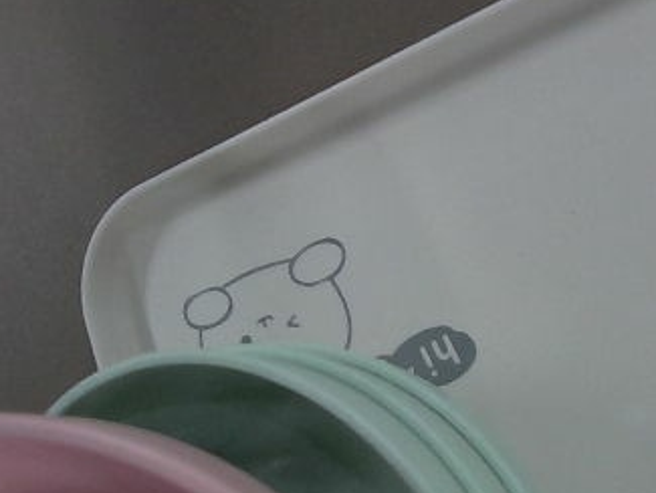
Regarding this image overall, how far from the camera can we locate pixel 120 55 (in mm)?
314

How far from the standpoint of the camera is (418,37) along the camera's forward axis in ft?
0.869

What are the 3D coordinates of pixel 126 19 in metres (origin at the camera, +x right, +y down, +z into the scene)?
(-0.066, -0.074, 0.313)

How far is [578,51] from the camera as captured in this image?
9.54 inches

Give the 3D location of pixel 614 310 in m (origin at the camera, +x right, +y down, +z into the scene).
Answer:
(0.073, 0.016, 0.235)

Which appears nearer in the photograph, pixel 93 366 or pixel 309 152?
pixel 309 152

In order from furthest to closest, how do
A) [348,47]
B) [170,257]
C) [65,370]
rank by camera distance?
[65,370]
[170,257]
[348,47]

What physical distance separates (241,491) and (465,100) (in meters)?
0.126

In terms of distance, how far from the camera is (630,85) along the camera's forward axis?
0.236 metres

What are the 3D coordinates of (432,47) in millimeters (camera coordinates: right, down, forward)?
(28, -53, 254)

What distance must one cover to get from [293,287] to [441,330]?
0.158 feet

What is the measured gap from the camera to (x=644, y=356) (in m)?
0.231

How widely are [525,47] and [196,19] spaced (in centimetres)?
10.8

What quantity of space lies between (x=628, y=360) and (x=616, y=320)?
0.035 ft

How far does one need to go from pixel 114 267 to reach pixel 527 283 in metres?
0.134

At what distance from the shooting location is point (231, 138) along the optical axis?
293 mm

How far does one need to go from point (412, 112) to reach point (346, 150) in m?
0.023

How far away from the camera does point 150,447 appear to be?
0.187m

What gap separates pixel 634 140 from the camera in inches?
9.24

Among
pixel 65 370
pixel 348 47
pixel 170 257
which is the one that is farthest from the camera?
pixel 65 370

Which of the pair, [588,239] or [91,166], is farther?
[91,166]

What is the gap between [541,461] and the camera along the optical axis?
24.2cm
